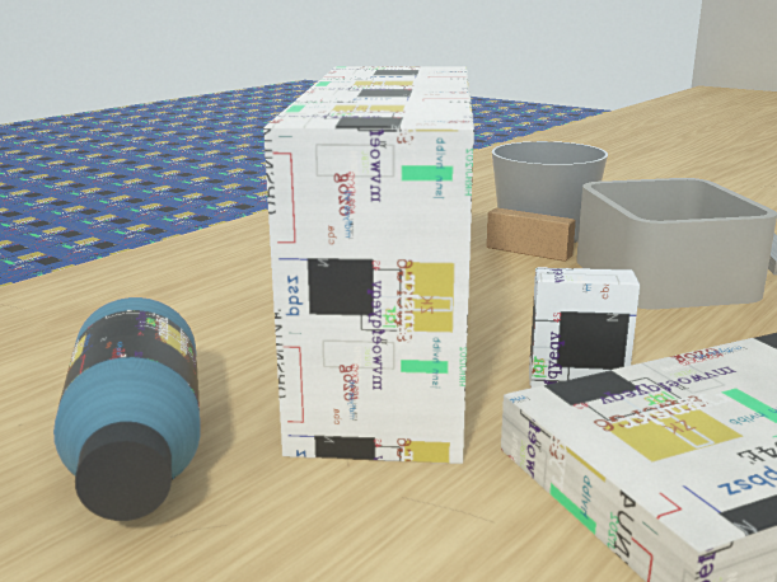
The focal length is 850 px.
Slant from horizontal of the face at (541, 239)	90 deg
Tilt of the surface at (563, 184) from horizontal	82 deg
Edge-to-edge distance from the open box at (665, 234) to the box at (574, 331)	9 centimeters
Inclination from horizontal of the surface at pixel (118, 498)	90 deg
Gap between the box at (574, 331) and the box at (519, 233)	17 centimeters
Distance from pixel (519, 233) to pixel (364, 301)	28 centimeters
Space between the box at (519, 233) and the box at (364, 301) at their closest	9 centimeters
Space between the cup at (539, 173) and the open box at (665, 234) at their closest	2 centimeters
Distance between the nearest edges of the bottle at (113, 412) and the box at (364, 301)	3 centimeters
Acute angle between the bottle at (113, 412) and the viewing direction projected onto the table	13 deg
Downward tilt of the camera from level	21 deg
